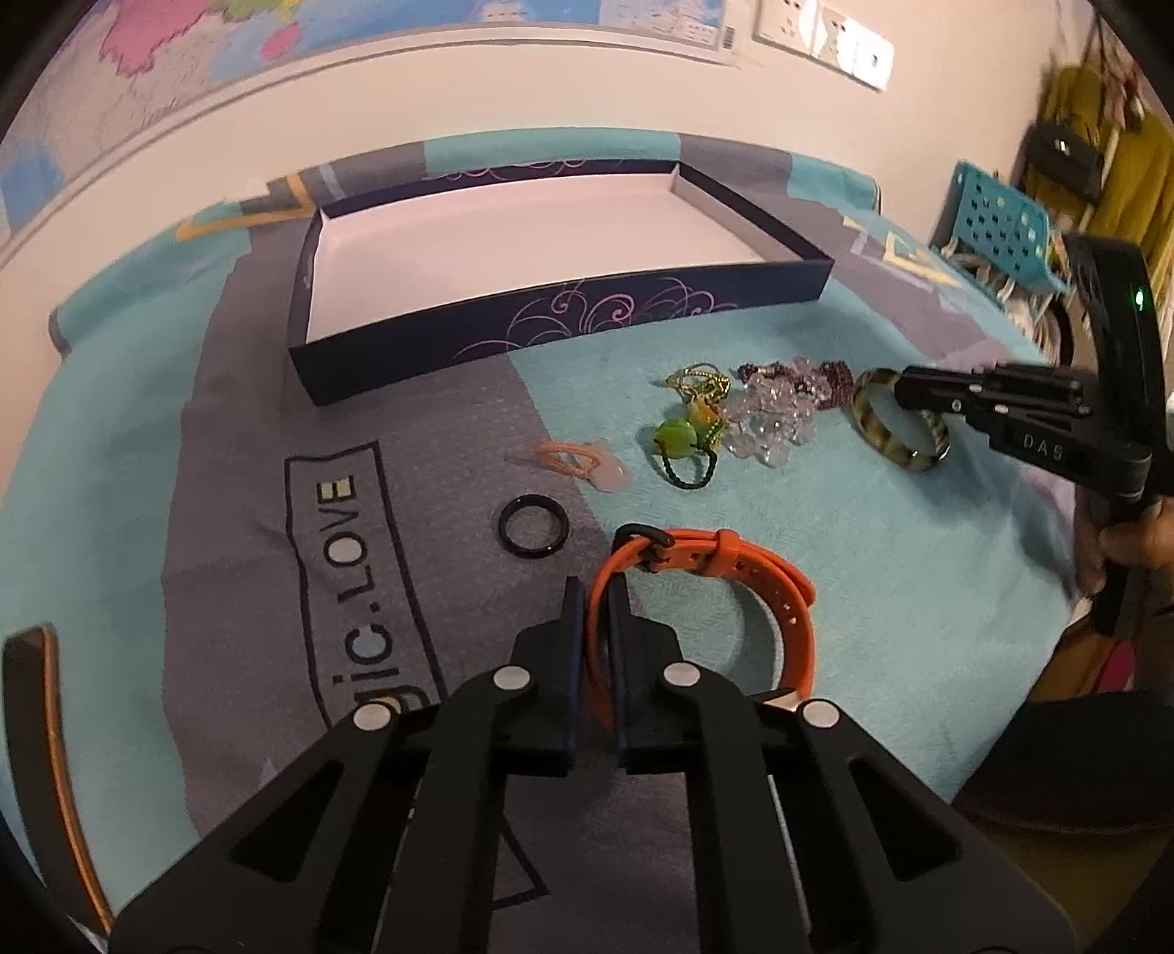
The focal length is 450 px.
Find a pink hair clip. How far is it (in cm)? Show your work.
Location: (593, 461)
Edges: (546, 442), (630, 477)
Apparent span = √((630 − 546)² + (477 − 442)²) = 91 px
Real span ≈ 3.3 cm
Depth = focal length × real span ÷ apparent span = 450 × 3.3 ÷ 91 = 16.3 cm
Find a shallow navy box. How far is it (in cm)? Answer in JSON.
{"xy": [425, 276], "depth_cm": 22.4}
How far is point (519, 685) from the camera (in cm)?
7.1
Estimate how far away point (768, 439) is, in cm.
17.0
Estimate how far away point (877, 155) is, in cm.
44.9
